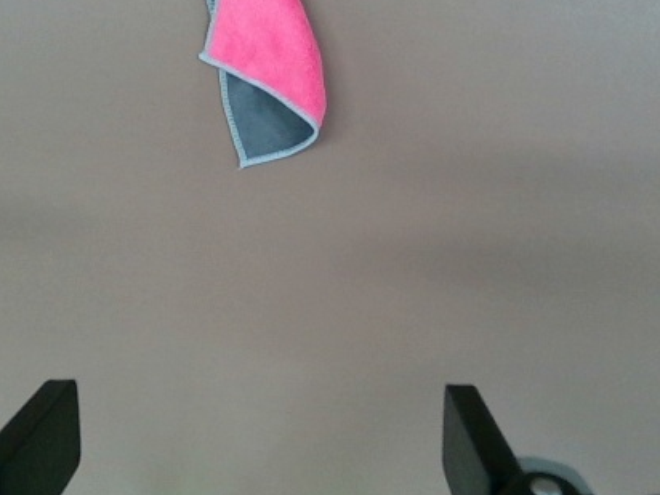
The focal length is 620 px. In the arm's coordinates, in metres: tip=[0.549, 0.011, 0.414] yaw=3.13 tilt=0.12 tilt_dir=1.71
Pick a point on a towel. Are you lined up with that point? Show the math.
Towel: at (260, 44)
Where the gripper would land: (282, 130)
Error right in the image ~ -0.017 m
Error up in the image ~ 0.077 m
Image right, in the arm's axes = (cos(yaw), sin(yaw)) = (cos(3.13), sin(3.13)) = (-1.000, 0.012)
Image up, in the arm's axes = (-sin(yaw), cos(yaw)) = (-0.012, -1.000)
Move = error right * image right + error up * image up = -0.017 * (-1.000, 0.012) + 0.077 * (-0.012, -1.000) = (0.016, -0.077) m
New position = tip + move = (0.549, 0.011) + (0.016, -0.077) = (0.565, -0.066) m
Length of the move = sqrt(0.016**2 + (-0.077)**2) = 0.079 m
Lined up (within 0.02 m)? 0.079 >= 0.02, so no
